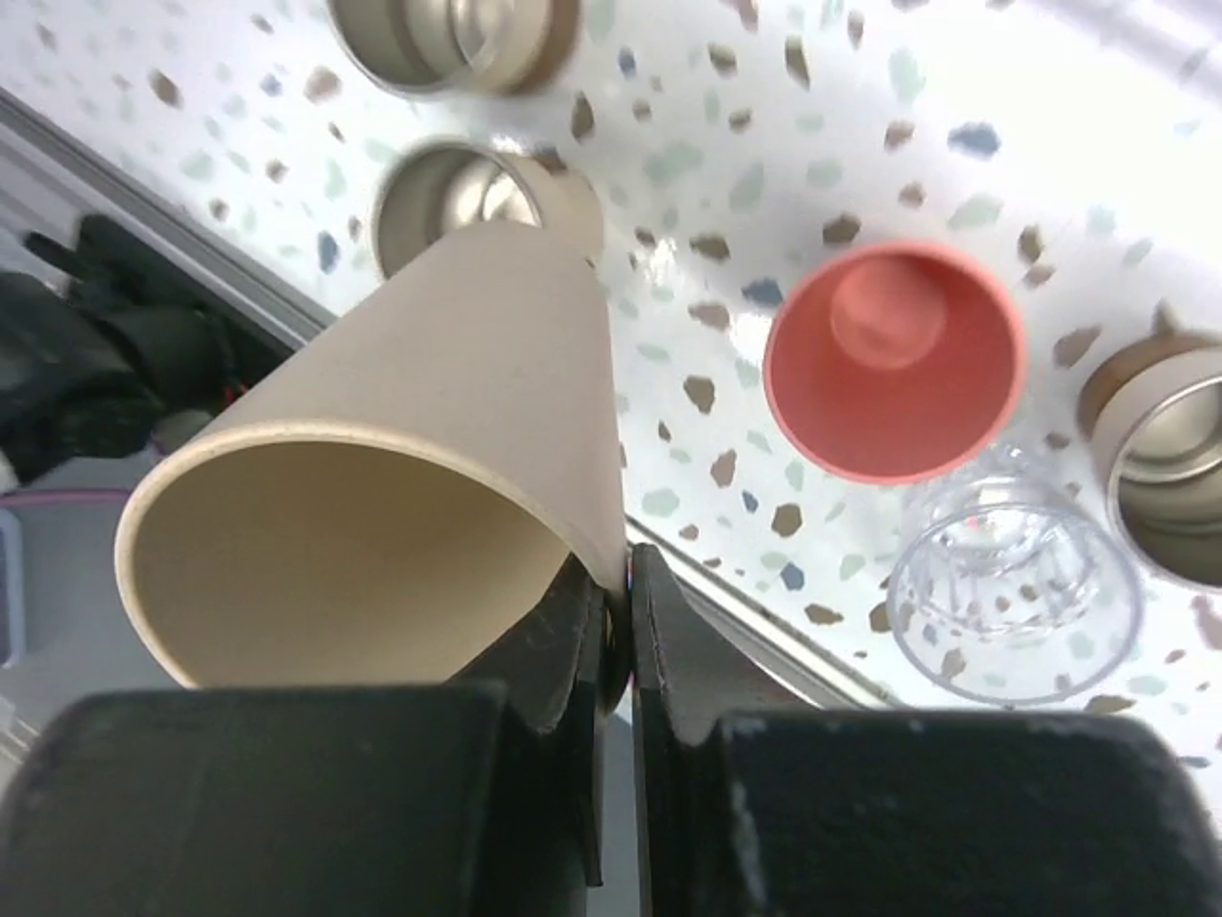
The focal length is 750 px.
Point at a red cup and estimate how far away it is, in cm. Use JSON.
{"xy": [898, 344], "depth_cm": 33.0}
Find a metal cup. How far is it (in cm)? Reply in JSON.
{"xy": [451, 186], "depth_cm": 31.3}
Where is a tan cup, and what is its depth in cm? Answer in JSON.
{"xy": [371, 516], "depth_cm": 17.7}
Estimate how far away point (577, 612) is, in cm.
10.4
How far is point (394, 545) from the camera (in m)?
0.18
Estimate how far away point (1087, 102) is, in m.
0.28
